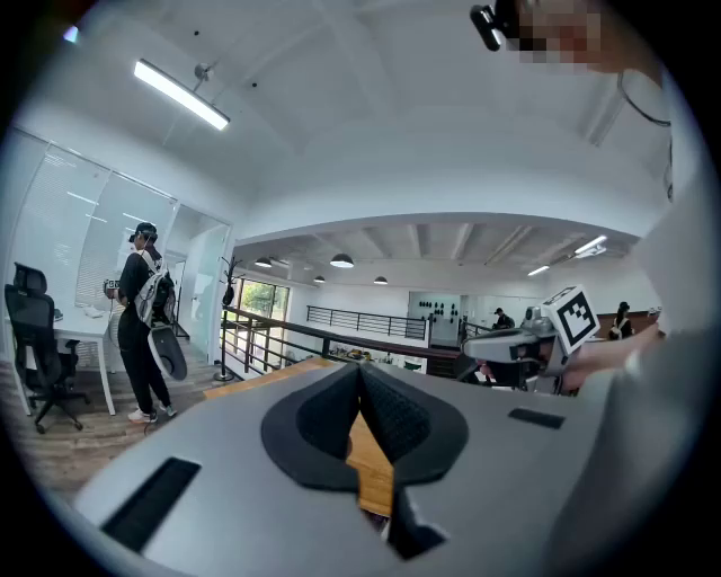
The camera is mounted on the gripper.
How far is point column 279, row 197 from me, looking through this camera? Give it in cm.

Depth: 222.2 centimeters.

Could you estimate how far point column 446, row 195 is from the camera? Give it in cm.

Roughly 133.8 centimeters from the viewpoint.

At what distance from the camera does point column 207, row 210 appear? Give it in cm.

That's 193.7 centimeters.

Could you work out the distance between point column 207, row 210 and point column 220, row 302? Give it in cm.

Looks like 145.1 centimeters.

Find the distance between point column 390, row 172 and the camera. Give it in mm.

It's roughly 1598 millimeters from the lens.

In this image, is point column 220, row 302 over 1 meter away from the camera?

Yep

